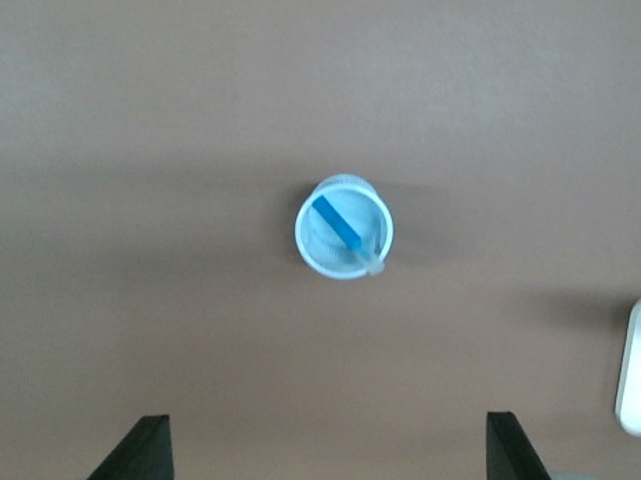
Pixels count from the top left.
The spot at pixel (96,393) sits 65.8cm from the camera.
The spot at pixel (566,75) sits 53.3cm from the camera.
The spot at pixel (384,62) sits 54.6cm from the camera.
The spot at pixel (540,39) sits 52.7cm from the camera.
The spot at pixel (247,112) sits 56.9cm from the camera.
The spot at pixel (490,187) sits 56.5cm from the camera.
